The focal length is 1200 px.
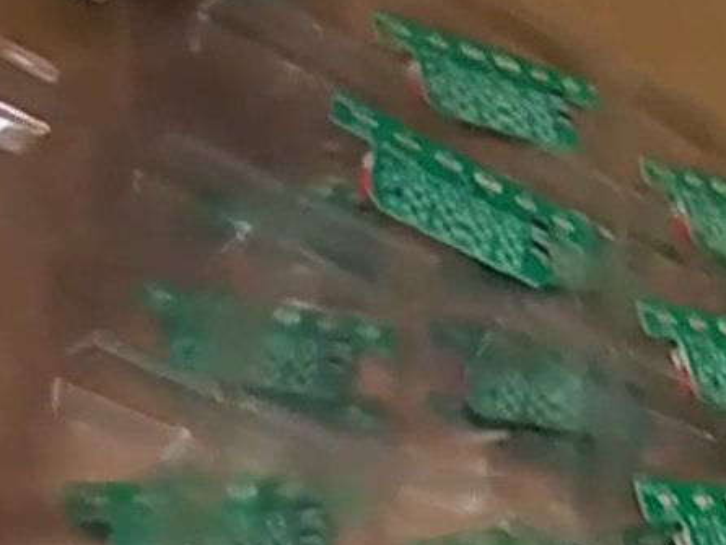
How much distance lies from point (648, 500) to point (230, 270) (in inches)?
10.99

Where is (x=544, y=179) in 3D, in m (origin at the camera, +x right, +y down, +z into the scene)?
(0.088, -0.045, 0.586)

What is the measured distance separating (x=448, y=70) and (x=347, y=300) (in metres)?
0.159

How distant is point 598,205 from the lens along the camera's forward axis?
1.928ft

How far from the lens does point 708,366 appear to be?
21.87 inches

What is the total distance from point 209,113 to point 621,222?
205mm

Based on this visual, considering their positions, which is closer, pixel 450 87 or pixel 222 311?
pixel 450 87

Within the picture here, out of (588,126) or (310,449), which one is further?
(588,126)

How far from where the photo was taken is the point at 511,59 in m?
0.623

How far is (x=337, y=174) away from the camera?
60.9cm

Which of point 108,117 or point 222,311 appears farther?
point 222,311

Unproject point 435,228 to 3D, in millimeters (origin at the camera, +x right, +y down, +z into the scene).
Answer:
(32, -19, 529)

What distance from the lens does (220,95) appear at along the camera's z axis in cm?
57.3

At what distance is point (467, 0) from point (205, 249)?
18.9cm

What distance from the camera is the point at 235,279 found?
26.19 inches

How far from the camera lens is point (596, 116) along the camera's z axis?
671 mm

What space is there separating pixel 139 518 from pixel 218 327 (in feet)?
0.416

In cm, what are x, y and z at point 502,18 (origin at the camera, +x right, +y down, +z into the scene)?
(7.3, -13.2, 64.1)

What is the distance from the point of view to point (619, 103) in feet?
2.181

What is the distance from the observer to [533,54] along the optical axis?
651 mm

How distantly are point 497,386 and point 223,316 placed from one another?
15.1 cm
